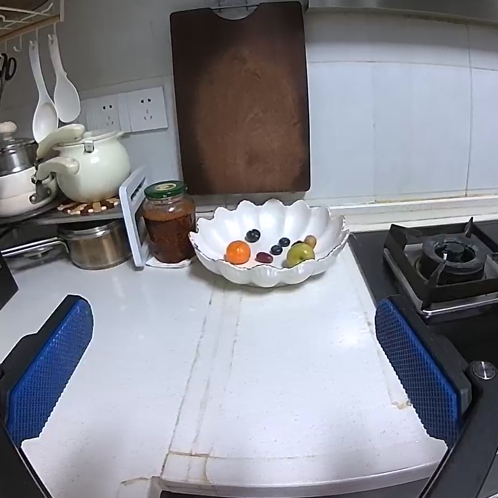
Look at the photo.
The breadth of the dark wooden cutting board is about 27 cm.
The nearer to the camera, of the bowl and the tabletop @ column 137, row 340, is the tabletop.
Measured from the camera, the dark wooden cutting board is 67 cm away.
